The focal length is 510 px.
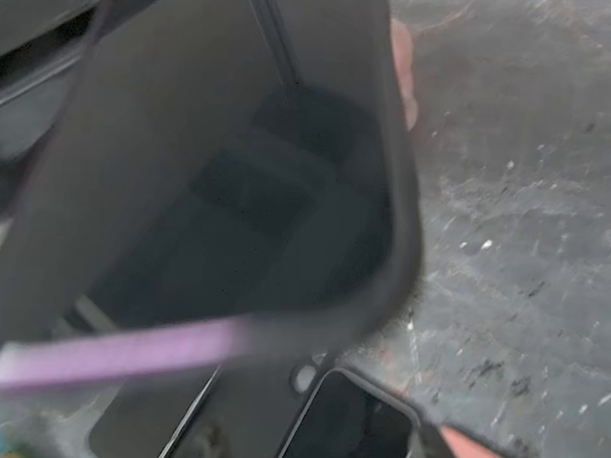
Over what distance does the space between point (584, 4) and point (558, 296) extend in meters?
0.283

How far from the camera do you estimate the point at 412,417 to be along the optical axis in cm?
32.3

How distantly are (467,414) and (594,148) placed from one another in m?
0.204

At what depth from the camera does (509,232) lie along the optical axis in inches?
14.24

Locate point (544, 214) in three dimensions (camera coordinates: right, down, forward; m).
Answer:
(0.169, -0.011, 0.358)

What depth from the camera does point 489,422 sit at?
308 millimetres

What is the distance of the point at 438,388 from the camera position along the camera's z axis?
12.93 inches

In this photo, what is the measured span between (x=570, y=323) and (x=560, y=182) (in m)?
0.101

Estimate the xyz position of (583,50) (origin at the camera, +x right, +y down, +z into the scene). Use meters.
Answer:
(0.242, -0.145, 0.421)

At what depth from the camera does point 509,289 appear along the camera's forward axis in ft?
1.121

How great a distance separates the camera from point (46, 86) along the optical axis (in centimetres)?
14.0

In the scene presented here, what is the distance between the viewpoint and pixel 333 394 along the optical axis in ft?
1.146

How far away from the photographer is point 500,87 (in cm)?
43.5

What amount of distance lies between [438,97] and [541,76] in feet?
0.293

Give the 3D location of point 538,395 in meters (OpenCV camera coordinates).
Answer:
(0.134, 0.087, 0.304)

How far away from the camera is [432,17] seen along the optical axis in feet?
1.721

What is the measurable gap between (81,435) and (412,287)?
0.412 meters
